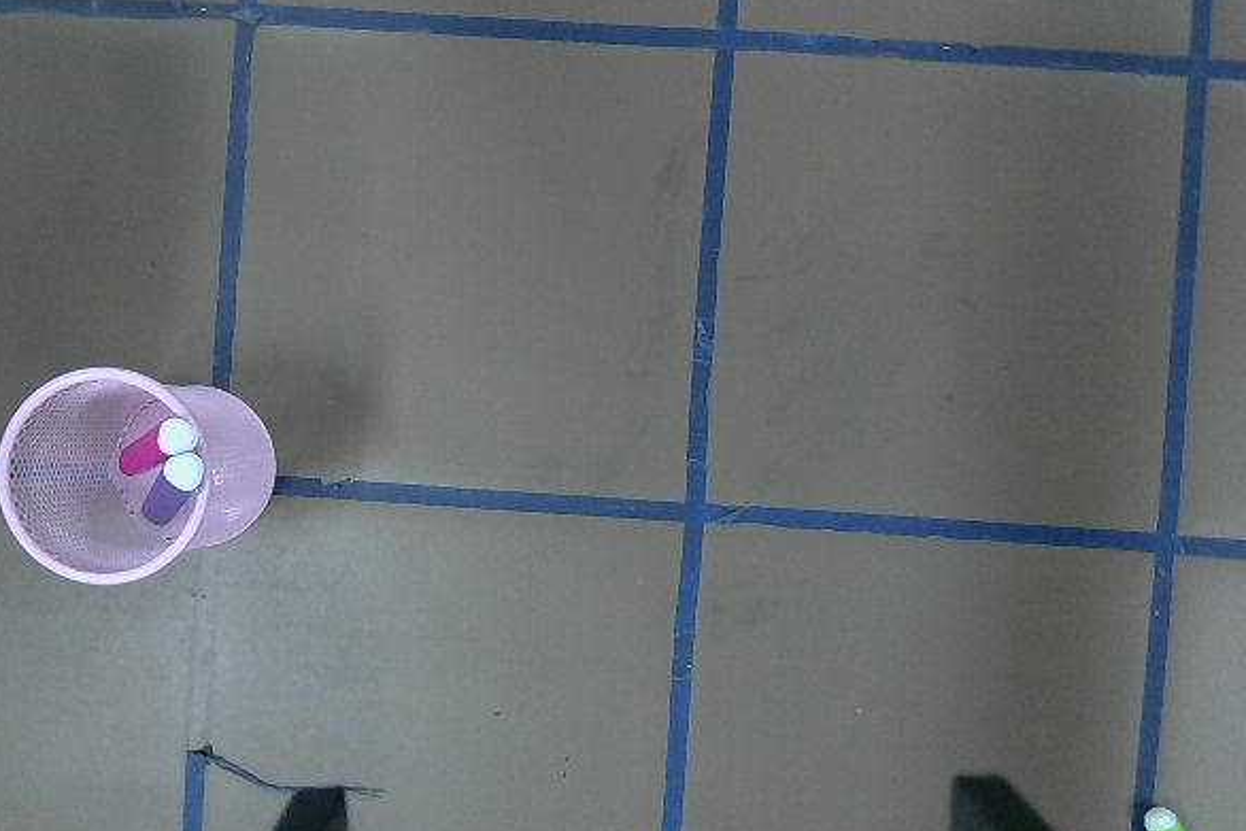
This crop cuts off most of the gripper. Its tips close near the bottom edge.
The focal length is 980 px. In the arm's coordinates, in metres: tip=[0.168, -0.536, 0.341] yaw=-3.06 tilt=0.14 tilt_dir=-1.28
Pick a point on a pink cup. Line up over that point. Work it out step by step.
Pink cup: pixel (66, 500)
Going straight down, the gripper lands at: (616, 589)
Offset right in the picture ≈ -0.250 m
Offset up in the picture ≈ 0.050 m
Picture right, in the arm's axes = (cos(yaw), sin(yaw)) = (cos(-3.06), sin(-3.06)) = (-0.997, -0.082)
Picture up, in the arm's axes = (-sin(yaw), cos(yaw)) = (0.082, -0.997)
Move = offset right × picture right + offset up × picture up = -0.250 × (-0.997, -0.082) + 0.050 × (0.082, -0.997) = (0.253, -0.029) m
Target = tip + move = (0.168, -0.536) + (0.253, -0.029) = (0.421, -0.565) m
Distance to move = √(0.253² + (-0.029)²) = 0.255 m
Lined up to begin with (within 0.02 m)? 0.255 ≥ 0.02, so no
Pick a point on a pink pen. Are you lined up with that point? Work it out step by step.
Pink pen: pixel (175, 436)
Going straight down, the gripper lands at: (616, 589)
Offset right in the picture ≈ -0.176 m
Offset up in the picture ≈ 0.075 m
Picture right, in the arm's axes = (cos(yaw), sin(yaw)) = (cos(-3.06), sin(-3.06)) = (-0.997, -0.082)
Picture up, in the arm's axes = (-sin(yaw), cos(yaw)) = (0.082, -0.997)
Move = offset right × picture right + offset up × picture up = -0.176 × (-0.997, -0.082) + 0.075 × (0.082, -0.997) = (0.182, -0.060) m
Target = tip + move = (0.168, -0.536) + (0.182, -0.060) = (0.350, -0.596) m
Distance to move = √(0.182² + (-0.060)²) = 0.192 m
Lined up (within 0.02 m)? 0.192 ≥ 0.02, so no
